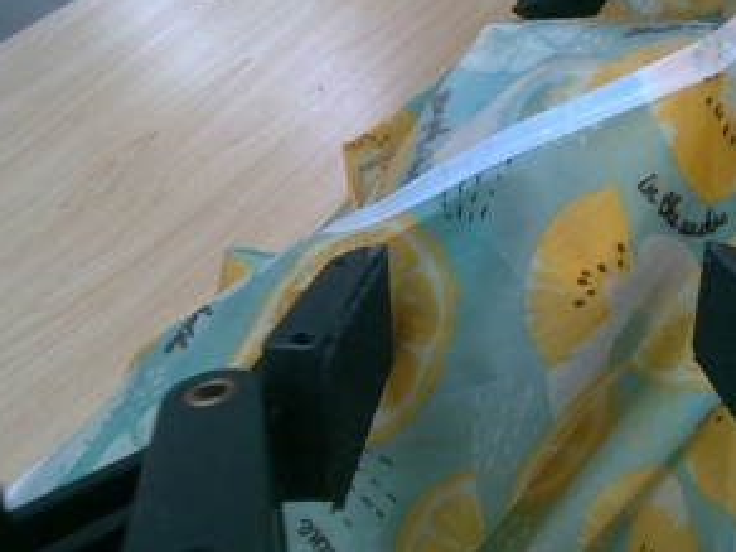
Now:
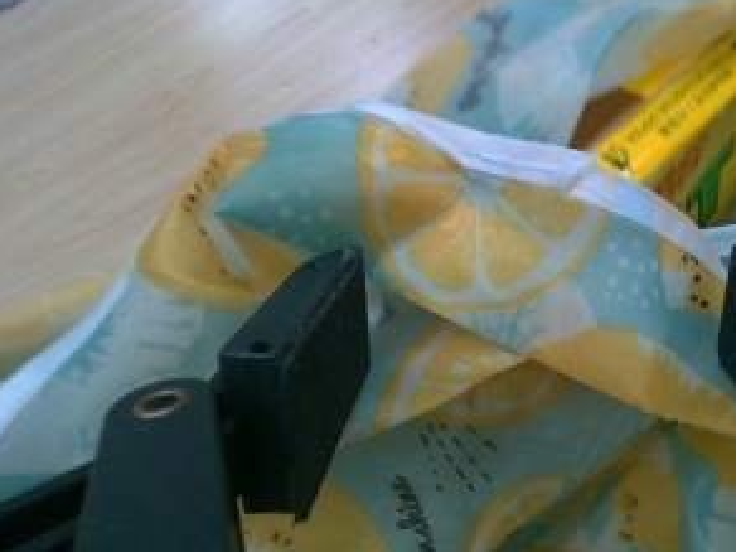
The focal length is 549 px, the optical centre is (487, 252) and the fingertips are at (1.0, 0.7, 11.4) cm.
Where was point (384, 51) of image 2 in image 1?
[332, 98]
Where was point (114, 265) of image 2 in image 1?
[71, 357]
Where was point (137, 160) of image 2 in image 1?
[86, 239]
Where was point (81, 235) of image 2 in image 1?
[34, 328]
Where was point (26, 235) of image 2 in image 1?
out of view
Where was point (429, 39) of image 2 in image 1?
[376, 81]
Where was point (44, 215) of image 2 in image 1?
out of view
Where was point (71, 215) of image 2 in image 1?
[21, 306]
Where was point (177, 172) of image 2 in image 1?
[129, 248]
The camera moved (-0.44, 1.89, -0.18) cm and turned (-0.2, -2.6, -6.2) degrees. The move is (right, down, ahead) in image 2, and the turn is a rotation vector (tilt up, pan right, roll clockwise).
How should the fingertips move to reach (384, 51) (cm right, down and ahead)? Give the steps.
In image 1: (332, 98)
Lens distortion: small
With the camera's turn undone = (332, 98) rotated by (0.2, 2.6, 6.2) degrees = (376, 83)
Shift in y = 83 - 51 = 32 px
Pixels from centre = 83 - 252 = -169 px
Depth = (focal length · move down - pixels from centre · move ahead) / shift = (549 · 1.89 - (-169) · (-0.18)) / 32 = (1037.61 - 30.42) / 32 = 1007.19 / 32 = 31.5 cm
Right of the camera = (x - centre x) · depth / focal length = (384 - 487) · 31.5 / 549 = -5.9 cm
Down from the camera = (y - centre y) · depth / focal length = (51 - 252) · 31.5 / 549 = -11.5 cm
From the fingertips = (right, down, depth) - fingertips = (-5.9, -11.5, 31.5) - (1.0, 0.7, 11.4) = (-6.9, -12.2, 20.1) cm
Would closing now pinch that exact spot? no
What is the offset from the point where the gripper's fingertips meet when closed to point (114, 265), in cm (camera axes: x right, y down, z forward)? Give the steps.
In image 1: (71, 357)
Lens distortion: small
With the camera's turn undone = (71, 357) rotated by (0.2, 2.6, 6.2) degrees = (101, 309)
Shift in y = 309 - 265 = 44 px
Pixels from centre = 309 - 252 = 57 px
Depth = (focal length · move down - pixels from centre · move ahead) / shift = (549 · 1.89 - 57 · (-0.18)) / 44 = (1037.61 - (-10.26)) / 44 = 1047.87 / 44 = 23.8 cm
Right of the camera ≈ -16.3 cm
Down from the camera ≈ 0.6 cm
From the fingertips = (right, down, depth) - fingertips = (-16.3, 0.6, 23.8) - (1.0, 0.7, 11.4) = (-17.3, -0.1, 12.4) cm
Would closing now pinch that exact spot? no
